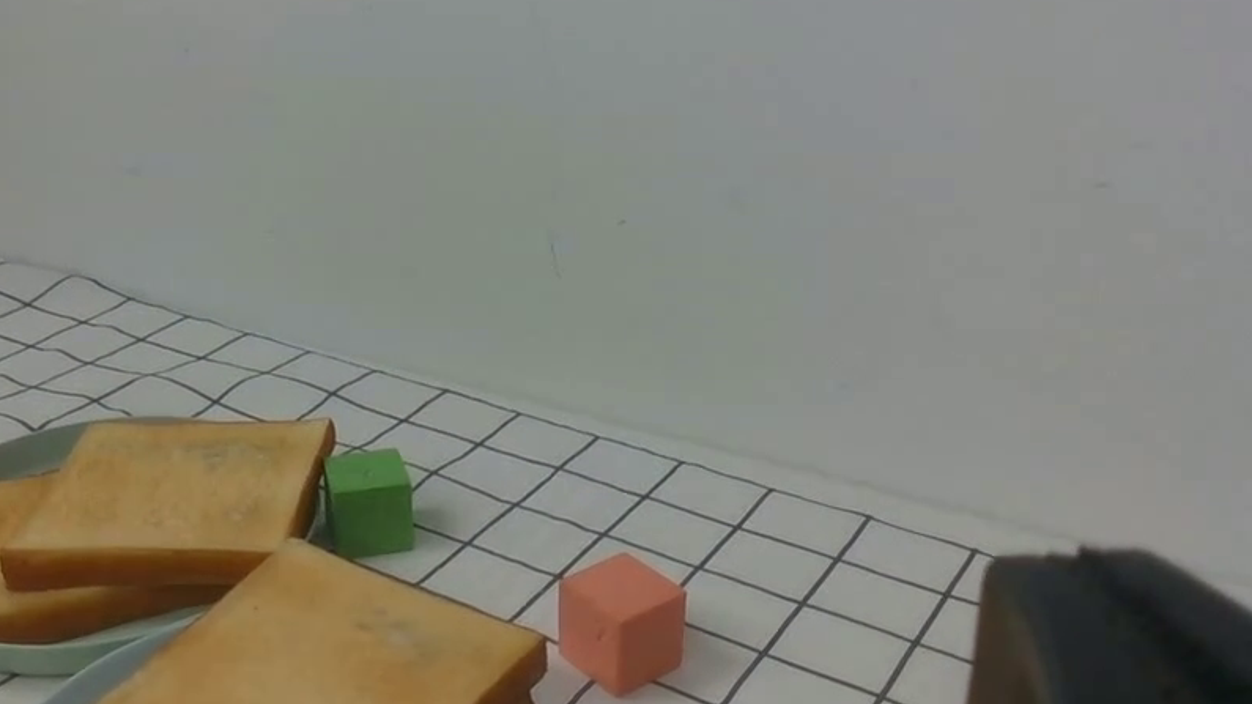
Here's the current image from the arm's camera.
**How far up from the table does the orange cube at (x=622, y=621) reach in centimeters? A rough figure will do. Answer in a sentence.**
As it sits, the orange cube at (x=622, y=621) is 4 cm tall.

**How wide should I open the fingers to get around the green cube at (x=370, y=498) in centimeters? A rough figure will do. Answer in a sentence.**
The width of the green cube at (x=370, y=498) is 4 cm.

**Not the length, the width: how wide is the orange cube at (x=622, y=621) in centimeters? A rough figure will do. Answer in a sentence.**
Edge to edge, the orange cube at (x=622, y=621) spans 5 cm.

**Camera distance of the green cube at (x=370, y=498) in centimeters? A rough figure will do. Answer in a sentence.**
The depth at the green cube at (x=370, y=498) is 63 cm.

